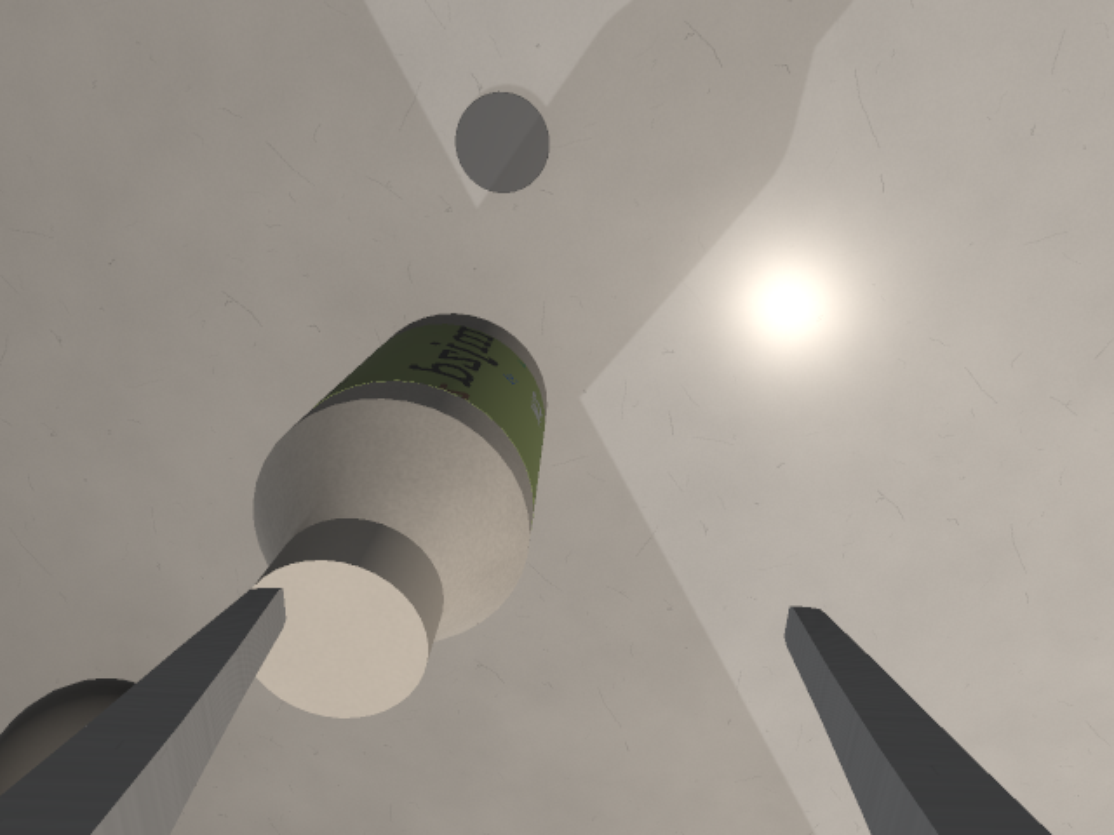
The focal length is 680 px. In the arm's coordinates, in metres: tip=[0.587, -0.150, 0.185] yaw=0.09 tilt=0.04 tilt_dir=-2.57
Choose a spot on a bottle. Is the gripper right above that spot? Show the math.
Bottle: at (399, 512)
Where the gripper would land: (560, 370)
Gap right in the picture ≈ -0.025 m
Gap up in the picture ≈ 0.002 m
Picture right, in the arm's axes = (cos(yaw), sin(yaw)) = (cos(0.09), sin(0.09)) = (0.996, 0.090)
Picture up, in the arm's axes = (-sin(yaw), cos(yaw)) = (-0.090, 0.996)
Move = gap right × picture right + gap up × picture up = -0.025 × (0.996, 0.090) + 0.002 × (-0.090, 0.996) = (-0.025, 0.000) m
Goal = tip + move = (0.587, -0.150) + (-0.025, 0.000) = (0.562, -0.150) m
Length of the move = √((-0.025)² + 0.000²) = 0.025 m
Lined up (within 0.02 m)? 0.025 ≥ 0.02, so no
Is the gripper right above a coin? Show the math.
Coin: at (502, 141)
Where the gripper would land: (560, 370)
Gap right in the picture ≈ -0.019 m
Gap up in the picture ≈ 0.065 m
Picture right, in the arm's axes = (cos(yaw), sin(yaw)) = (cos(0.09), sin(0.09)) = (0.996, 0.090)
Picture up, in the arm's axes = (-sin(yaw), cos(yaw)) = (-0.090, 0.996)
Move = gap right × picture right + gap up × picture up = -0.019 × (0.996, 0.090) + 0.065 × (-0.090, 0.996) = (-0.025, 0.063) m
Goal = tip + move = (0.587, -0.150) + (-0.025, 0.063) = (0.562, -0.087) m
Length of the move = √((-0.025)² + 0.063²) = 0.068 m
Lined up (within 0.02 m)? 0.068 ≥ 0.02, so no
